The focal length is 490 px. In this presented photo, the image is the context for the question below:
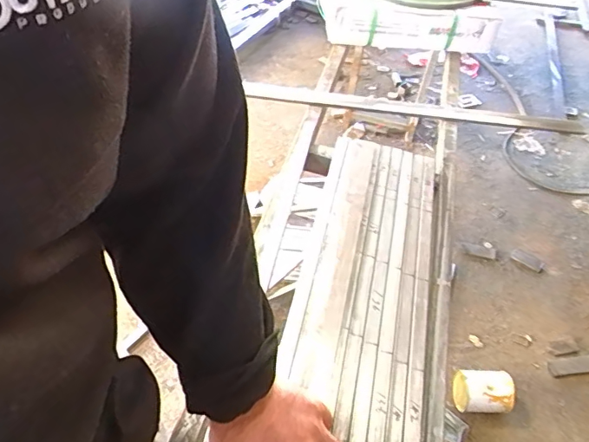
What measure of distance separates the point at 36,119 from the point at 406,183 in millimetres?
691

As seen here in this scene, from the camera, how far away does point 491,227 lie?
1634mm

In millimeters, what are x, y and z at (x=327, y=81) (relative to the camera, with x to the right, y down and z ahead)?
(68, -286, 998)

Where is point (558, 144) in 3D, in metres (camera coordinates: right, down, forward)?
(1.050, -0.306, 1.869)

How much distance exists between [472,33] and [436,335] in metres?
0.753

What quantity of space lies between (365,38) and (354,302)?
683 mm

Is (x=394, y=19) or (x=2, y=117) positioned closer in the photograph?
(x=2, y=117)

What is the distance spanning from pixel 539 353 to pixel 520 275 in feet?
0.825

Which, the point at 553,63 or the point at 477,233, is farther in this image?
the point at 553,63

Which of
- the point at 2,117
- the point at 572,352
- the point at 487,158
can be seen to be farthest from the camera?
the point at 487,158

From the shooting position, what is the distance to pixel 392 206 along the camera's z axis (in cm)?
77.7

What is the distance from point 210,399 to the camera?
431 mm

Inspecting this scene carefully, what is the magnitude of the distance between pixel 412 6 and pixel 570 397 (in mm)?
1142

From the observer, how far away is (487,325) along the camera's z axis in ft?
4.714

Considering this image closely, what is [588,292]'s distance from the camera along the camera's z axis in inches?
59.54

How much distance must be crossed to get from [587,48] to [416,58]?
882 millimetres

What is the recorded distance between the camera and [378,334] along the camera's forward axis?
629 millimetres

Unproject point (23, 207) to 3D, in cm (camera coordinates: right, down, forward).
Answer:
(-9.4, -0.5, 17.8)

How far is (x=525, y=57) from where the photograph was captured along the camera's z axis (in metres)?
1.960

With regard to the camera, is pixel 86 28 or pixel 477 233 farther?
pixel 477 233

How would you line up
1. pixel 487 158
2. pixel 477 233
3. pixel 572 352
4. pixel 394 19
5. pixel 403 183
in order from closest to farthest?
pixel 403 183
pixel 394 19
pixel 572 352
pixel 477 233
pixel 487 158

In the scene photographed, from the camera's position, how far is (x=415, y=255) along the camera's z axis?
72.4cm

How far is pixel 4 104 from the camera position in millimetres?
163
